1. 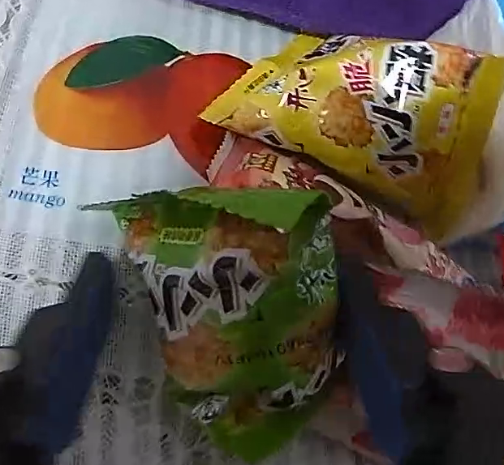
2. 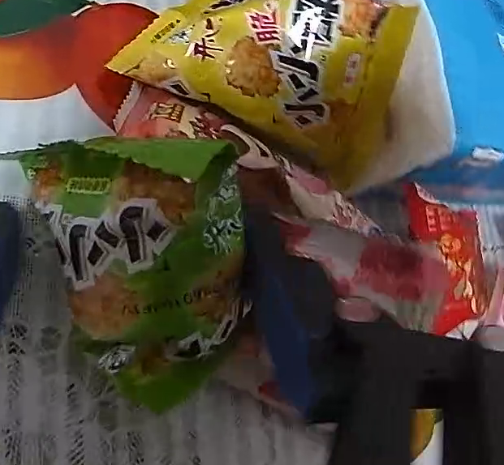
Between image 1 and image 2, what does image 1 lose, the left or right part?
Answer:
right
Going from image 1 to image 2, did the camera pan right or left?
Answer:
right
